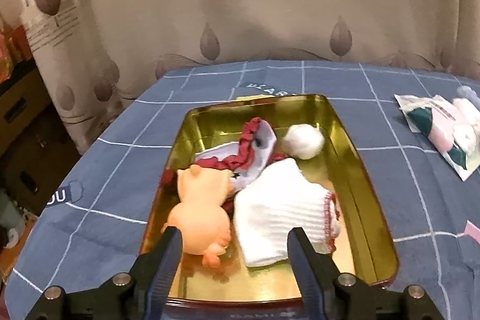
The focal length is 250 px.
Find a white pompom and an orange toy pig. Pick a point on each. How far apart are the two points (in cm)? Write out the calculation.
White pompom: at (304, 141), depth: about 25.4 cm
Orange toy pig: at (202, 209), depth: about 18.7 cm
Gap across the image: about 11.6 cm
Depth gap = 25.4 - 18.7 = 6.7 cm
Distance = sqrt(gap across the image^2 + depth gap^2) = sqrt(11.6^2 + 6.7^2) = 13.4 cm
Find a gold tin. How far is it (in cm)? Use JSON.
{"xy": [366, 193], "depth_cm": 17.4}
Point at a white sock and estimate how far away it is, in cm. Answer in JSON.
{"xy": [278, 213], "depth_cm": 17.7}
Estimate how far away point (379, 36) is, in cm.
40.2
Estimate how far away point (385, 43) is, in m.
0.41
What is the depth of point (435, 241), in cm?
15.3
